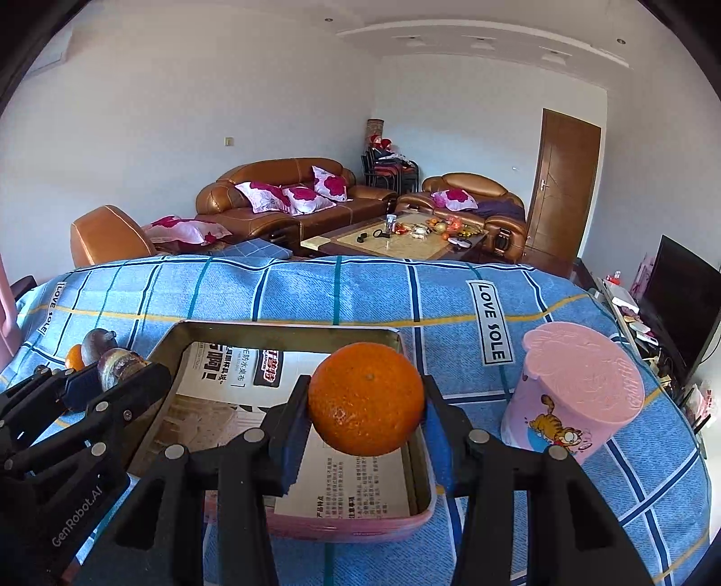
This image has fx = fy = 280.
- The pink cartoon cup doesn't move. Which way, right or left, does the bright tangerine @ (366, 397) need to travel in the image to reach it? Format: JSON
- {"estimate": "right"}
- Does the bright tangerine measure more than 2 centimetres in width? Format: JSON
- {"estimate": true}
